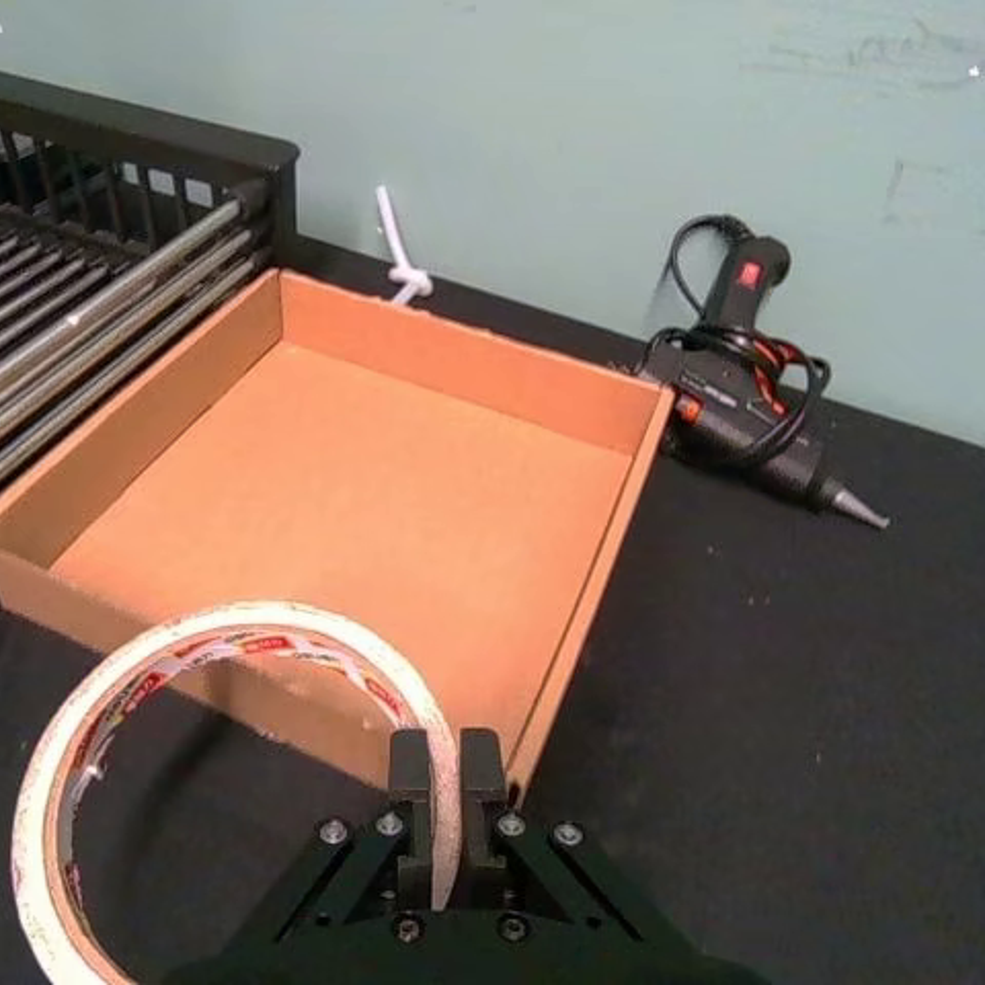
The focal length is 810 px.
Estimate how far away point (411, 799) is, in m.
0.160
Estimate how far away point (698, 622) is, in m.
0.306
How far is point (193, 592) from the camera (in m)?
0.302
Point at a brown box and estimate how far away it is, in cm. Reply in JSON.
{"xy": [413, 473], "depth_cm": 35.4}
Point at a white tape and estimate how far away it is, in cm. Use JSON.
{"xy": [284, 631], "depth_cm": 19.3}
